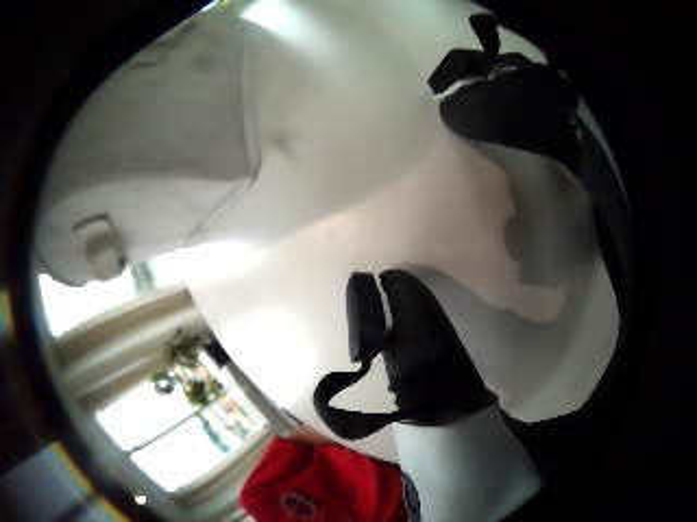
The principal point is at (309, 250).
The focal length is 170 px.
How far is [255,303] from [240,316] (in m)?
0.032

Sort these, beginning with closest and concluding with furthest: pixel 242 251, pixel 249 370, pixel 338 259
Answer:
1. pixel 338 259
2. pixel 242 251
3. pixel 249 370

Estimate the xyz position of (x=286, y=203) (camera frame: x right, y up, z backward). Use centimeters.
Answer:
(-1.1, 2.1, -7.4)

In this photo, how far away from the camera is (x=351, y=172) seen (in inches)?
2.21

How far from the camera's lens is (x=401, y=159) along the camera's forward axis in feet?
0.151

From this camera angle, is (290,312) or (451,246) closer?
(451,246)

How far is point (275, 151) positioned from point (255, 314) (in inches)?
4.01

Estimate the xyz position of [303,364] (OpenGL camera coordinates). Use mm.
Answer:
(-4, -74, -95)

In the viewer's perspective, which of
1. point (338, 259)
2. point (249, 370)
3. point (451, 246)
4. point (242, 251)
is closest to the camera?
point (451, 246)

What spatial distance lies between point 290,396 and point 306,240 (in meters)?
0.151

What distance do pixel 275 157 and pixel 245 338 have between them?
14.2cm

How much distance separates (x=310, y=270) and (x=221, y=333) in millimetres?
161

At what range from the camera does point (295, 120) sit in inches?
2.33

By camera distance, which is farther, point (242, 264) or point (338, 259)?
point (242, 264)

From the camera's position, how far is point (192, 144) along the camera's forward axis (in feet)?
0.152

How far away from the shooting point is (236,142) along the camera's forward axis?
2.41 inches

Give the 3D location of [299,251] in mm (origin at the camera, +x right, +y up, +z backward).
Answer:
(-5, 0, -77)

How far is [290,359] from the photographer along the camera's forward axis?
10.2 cm

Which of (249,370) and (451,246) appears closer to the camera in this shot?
(451,246)

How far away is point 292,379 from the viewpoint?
109mm

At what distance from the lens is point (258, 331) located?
0.115 meters

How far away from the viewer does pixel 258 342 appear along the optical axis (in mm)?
120

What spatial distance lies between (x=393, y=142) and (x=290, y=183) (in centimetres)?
4.4
